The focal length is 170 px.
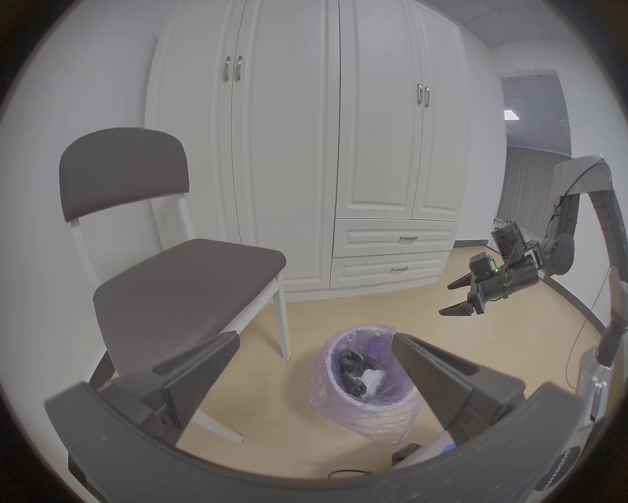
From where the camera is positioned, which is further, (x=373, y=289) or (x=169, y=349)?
(x=373, y=289)

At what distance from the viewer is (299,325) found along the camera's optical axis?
28.99 inches

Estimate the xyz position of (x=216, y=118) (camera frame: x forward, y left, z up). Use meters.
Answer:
(0.464, 0.354, 0.486)

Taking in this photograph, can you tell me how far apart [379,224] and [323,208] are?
27.6 cm

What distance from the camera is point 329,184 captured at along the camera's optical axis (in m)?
0.642

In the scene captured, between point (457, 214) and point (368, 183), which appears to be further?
point (457, 214)

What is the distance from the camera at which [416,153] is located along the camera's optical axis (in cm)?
62.7

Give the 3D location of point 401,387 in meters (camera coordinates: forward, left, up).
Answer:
(0.301, -0.206, -0.316)

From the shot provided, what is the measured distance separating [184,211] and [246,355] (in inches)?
22.47

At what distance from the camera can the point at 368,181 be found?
656mm

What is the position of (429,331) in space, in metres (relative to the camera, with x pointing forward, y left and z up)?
(0.662, -0.552, -0.376)

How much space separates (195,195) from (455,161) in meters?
1.250

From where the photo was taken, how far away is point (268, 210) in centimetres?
64.7

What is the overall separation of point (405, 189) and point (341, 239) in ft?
1.244

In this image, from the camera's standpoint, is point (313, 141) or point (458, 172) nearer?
point (313, 141)

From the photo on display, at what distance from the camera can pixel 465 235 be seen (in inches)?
62.84

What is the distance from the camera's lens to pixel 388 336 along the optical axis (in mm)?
415

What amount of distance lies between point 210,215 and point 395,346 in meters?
0.735

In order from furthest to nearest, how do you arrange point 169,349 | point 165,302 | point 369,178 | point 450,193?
point 450,193, point 369,178, point 165,302, point 169,349

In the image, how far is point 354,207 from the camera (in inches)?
27.38

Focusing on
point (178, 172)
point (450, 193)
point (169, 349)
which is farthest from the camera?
point (450, 193)

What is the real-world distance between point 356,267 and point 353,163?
481 mm

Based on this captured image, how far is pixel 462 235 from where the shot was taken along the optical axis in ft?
5.226
